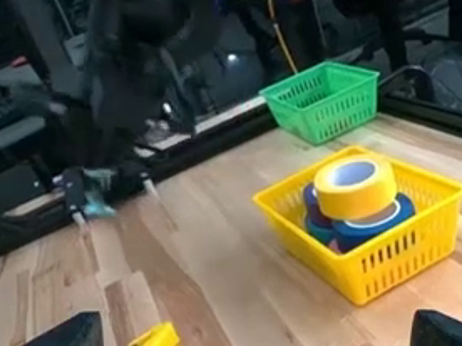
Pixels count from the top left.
the yellow tape at (x=355, y=179) grasp width ... 5.6 cm.
the green basket at (x=322, y=102) or the yellow tape at (x=355, y=179) farther away ... The green basket.
d(the yellow tape at (x=355, y=179), the green basket at (x=322, y=102)) ... 26.4 cm.
viewer distance to the yellow basket at (x=395, y=256) ... 38.6 cm.
